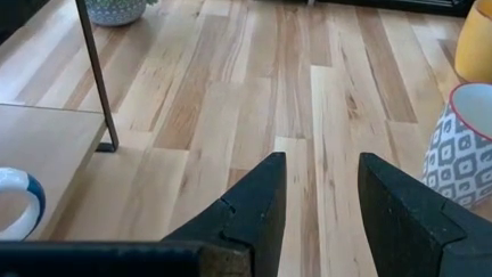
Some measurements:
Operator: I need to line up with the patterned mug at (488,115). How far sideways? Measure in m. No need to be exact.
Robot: right 0.18 m
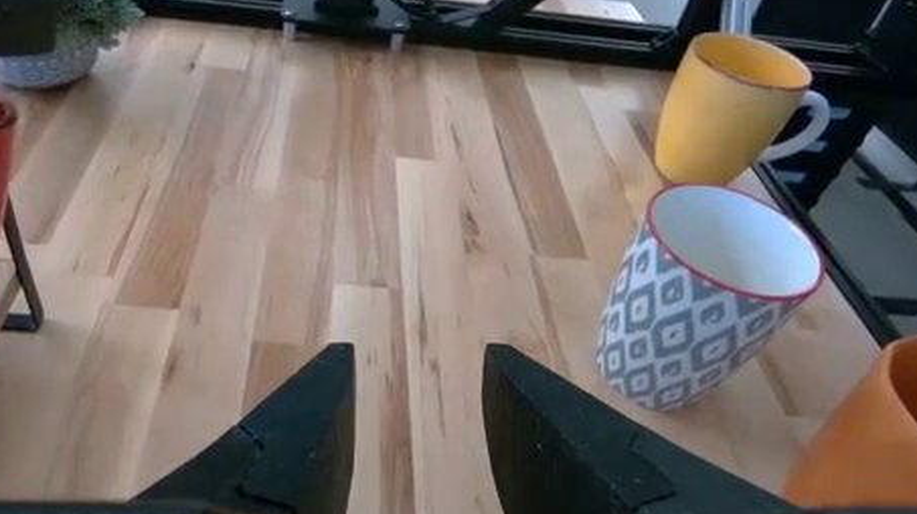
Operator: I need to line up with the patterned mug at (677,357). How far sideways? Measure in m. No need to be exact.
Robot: right 0.14 m
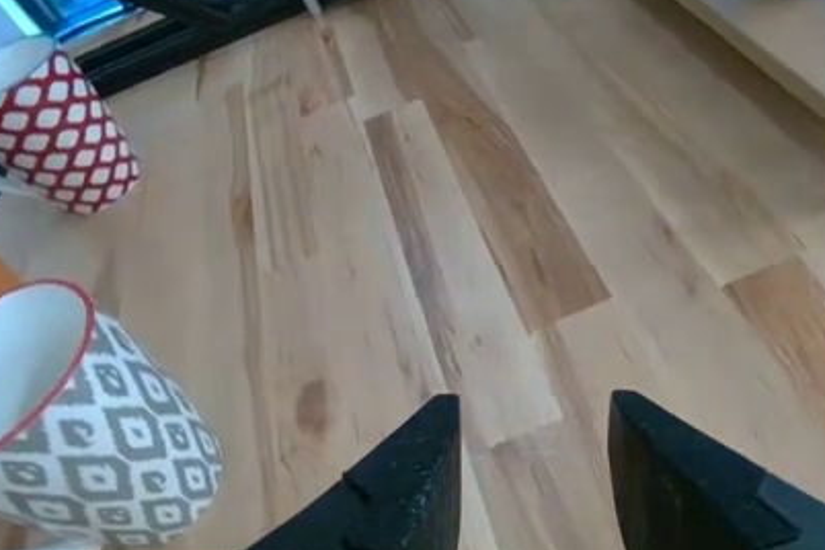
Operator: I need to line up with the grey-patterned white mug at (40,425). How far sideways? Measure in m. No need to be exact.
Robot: left 0.16 m
